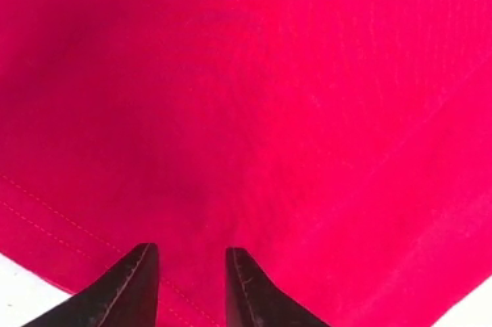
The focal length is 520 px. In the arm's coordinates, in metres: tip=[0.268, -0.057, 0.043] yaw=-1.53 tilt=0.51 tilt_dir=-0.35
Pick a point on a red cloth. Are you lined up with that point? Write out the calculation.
Red cloth: pixel (361, 79)
Going straight down, the gripper lands at: (177, 218)
Error right in the image ≈ 0.059 m
Error up in the image ≈ 0.045 m
Image right, in the arm's axes = (cos(yaw), sin(yaw)) = (cos(-1.53), sin(-1.53)) = (0.041, -0.999)
Image up, in the arm's axes = (-sin(yaw), cos(yaw)) = (0.999, 0.041)
Move = error right × image right + error up × image up = 0.059 × (0.041, -0.999) + 0.045 × (0.999, 0.041) = (0.047, -0.057) m
Goal = tip + move = (0.268, -0.057) + (0.047, -0.057) = (0.315, -0.114) m
Length of the move = √(0.047² + (-0.057)²) = 0.074 m
Lined up (within 0.02 m)? 0.074 ≥ 0.02, so no
